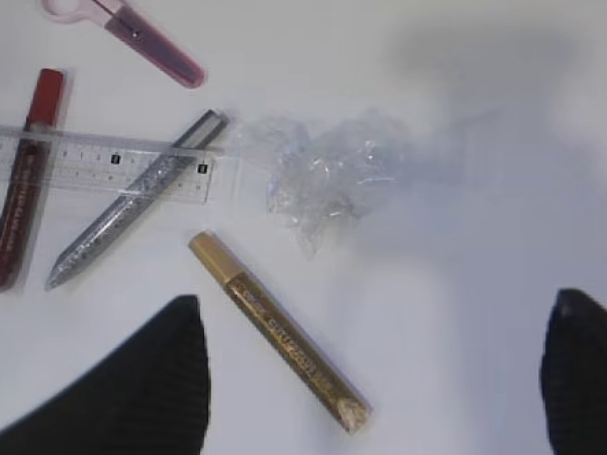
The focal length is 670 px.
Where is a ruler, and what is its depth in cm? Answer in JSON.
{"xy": [91, 162], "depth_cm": 37.4}
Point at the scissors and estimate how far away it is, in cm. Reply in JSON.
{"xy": [103, 7], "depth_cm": 41.0}
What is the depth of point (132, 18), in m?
0.406
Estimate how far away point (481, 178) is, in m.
0.361
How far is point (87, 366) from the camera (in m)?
0.361
